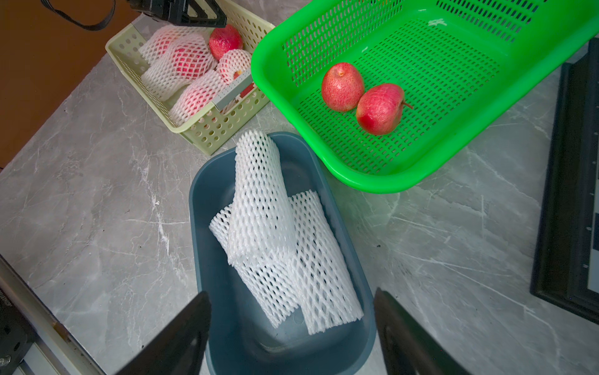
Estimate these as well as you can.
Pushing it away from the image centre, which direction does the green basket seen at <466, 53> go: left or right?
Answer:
Right.
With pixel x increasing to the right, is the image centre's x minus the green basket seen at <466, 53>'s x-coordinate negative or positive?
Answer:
Negative.
